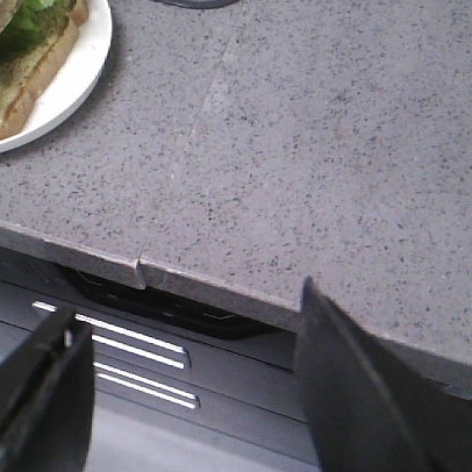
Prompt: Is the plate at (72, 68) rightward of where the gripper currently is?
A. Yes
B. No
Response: B

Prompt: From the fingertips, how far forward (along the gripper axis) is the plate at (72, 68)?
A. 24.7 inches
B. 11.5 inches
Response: B

